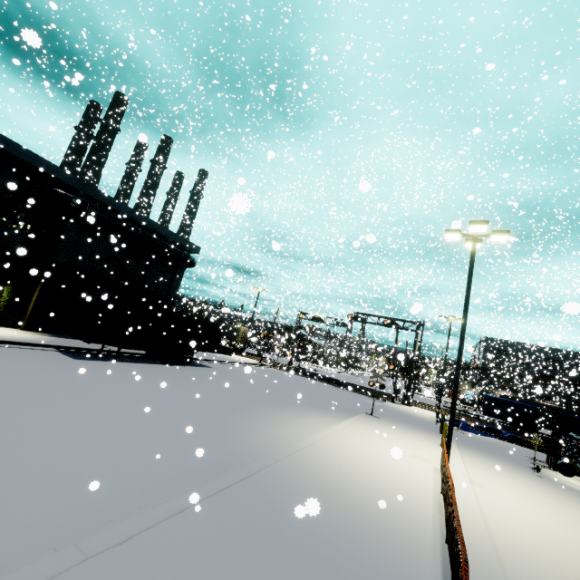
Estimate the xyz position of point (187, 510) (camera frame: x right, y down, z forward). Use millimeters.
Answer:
(-1760, 3775, 4961)

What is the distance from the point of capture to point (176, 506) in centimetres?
495

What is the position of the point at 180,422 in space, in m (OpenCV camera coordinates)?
(-3.72, 4.52, 9.87)

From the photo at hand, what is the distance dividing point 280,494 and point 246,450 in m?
2.86

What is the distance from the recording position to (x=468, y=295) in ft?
40.8

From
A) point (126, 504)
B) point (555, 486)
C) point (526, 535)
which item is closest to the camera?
point (126, 504)

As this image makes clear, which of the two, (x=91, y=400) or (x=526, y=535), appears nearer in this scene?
(x=526, y=535)

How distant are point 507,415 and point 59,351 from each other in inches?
1374

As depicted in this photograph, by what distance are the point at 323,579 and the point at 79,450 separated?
19.0ft

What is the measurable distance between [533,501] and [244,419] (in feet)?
35.7

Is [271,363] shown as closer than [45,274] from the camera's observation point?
No

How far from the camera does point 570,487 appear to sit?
13586 millimetres

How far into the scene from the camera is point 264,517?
17.4ft

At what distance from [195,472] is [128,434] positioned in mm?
2536

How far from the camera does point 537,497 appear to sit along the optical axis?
35.4 ft

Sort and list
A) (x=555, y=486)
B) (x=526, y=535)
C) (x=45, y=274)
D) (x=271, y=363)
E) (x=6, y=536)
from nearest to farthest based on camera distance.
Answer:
1. (x=6, y=536)
2. (x=526, y=535)
3. (x=45, y=274)
4. (x=555, y=486)
5. (x=271, y=363)

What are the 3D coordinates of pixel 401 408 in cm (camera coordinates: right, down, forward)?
(1026, 1085, 2659)

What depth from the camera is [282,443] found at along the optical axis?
10258 millimetres

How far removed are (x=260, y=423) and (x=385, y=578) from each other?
805 cm

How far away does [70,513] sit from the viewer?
462 centimetres

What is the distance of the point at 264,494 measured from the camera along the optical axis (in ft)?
19.9

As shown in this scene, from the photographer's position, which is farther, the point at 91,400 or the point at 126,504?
the point at 91,400

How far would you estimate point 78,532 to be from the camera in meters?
4.29
